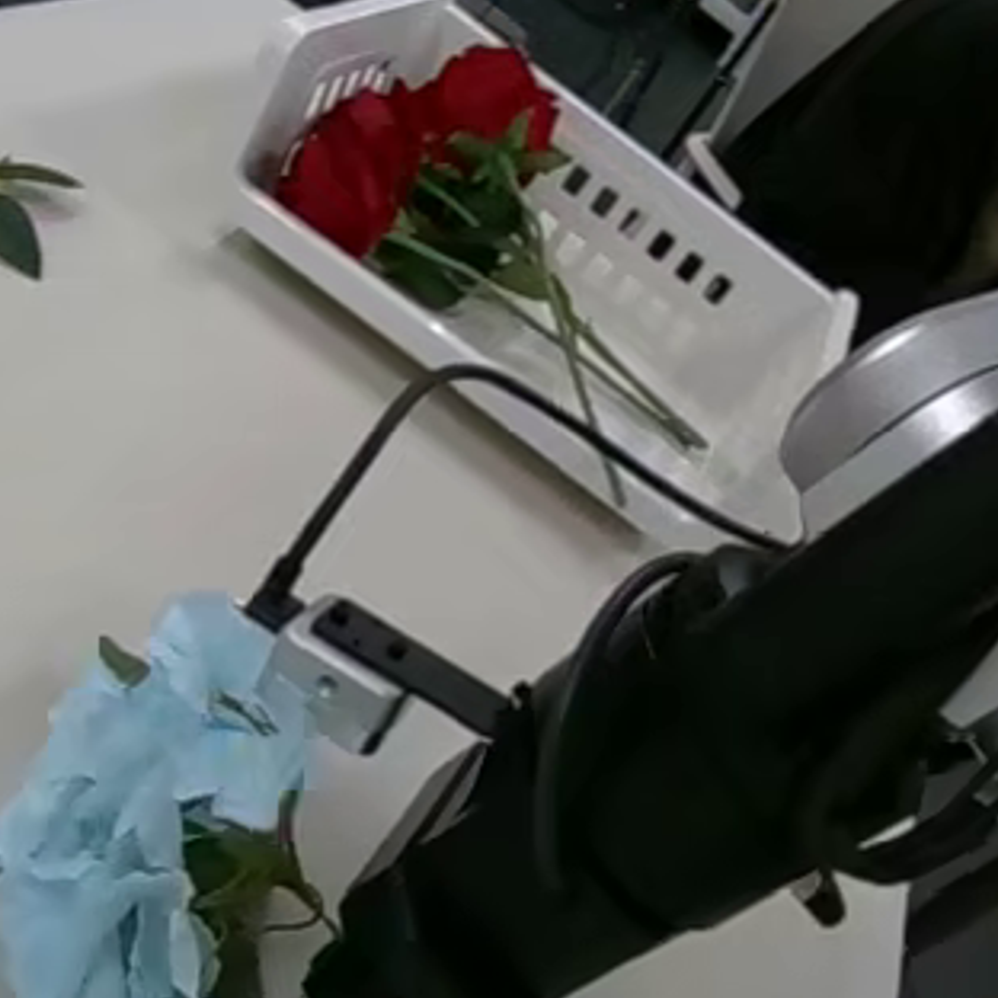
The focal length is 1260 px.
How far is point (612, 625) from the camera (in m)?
0.326
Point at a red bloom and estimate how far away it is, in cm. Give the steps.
Position in the image: (350, 177)
Edge pixels: (314, 128), (407, 190)
Apparent size = sqrt((407 - 314)**2 + (190 - 128)**2) = 112 px
Real size ~ 6.3 cm
Distance from the camera = focal length * real size / apparent size = 1260 * 6.3 / 112 = 70.9 cm
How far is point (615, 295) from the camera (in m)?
0.898
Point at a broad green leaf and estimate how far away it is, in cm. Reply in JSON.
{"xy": [4, 228], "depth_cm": 62.1}
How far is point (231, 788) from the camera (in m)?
0.369
